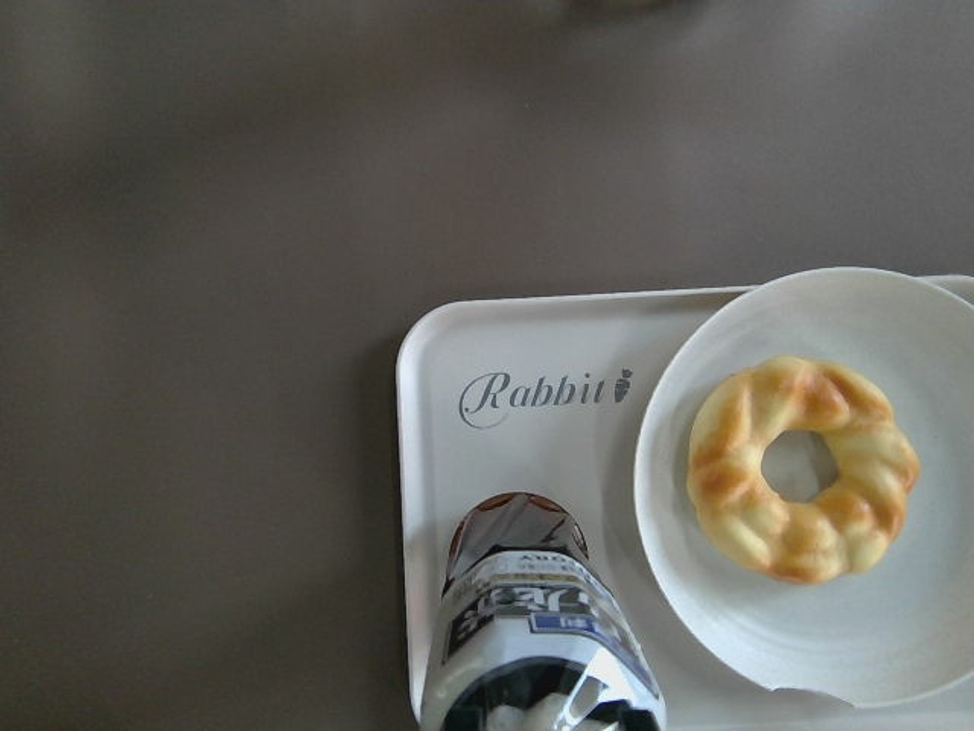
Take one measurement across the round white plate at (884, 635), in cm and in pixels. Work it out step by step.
Actual span ≈ 19.5 cm
Opposite edges: (804, 273), (804, 689)
Apparent span = 689 - 273 = 416 px
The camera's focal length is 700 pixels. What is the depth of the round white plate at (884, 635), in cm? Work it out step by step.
Depth = focal length · actual span / apparent span = 700 · 19.5 / 416 = 32.8 cm
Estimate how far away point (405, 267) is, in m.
0.36
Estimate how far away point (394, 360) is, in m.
0.36
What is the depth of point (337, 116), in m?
0.37
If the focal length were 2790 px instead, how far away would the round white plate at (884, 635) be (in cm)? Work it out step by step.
Depth = focal length · actual span / apparent span = 2790 · 19.5 / 416 = 130.8 cm
